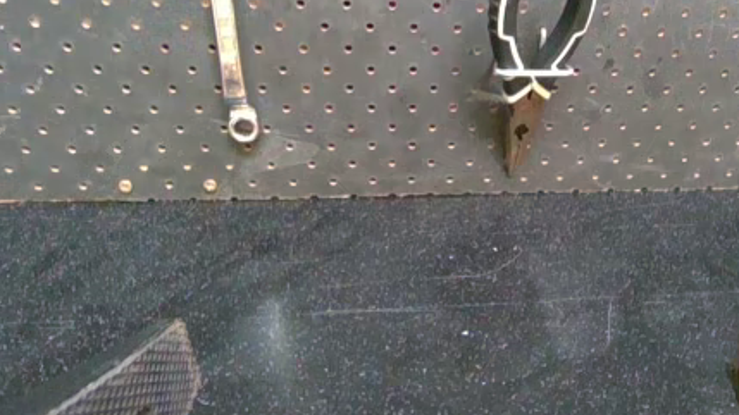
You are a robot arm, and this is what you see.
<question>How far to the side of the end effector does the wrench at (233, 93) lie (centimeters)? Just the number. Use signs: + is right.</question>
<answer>-14.5</answer>
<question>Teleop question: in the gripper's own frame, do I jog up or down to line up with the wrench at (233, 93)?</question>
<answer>down</answer>
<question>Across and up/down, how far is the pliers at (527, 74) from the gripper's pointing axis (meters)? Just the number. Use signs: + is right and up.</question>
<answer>+0.029, -0.030</answer>
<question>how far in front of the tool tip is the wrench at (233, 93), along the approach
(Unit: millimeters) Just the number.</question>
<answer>232</answer>
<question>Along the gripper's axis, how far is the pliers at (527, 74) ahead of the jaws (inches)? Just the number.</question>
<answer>9.1</answer>
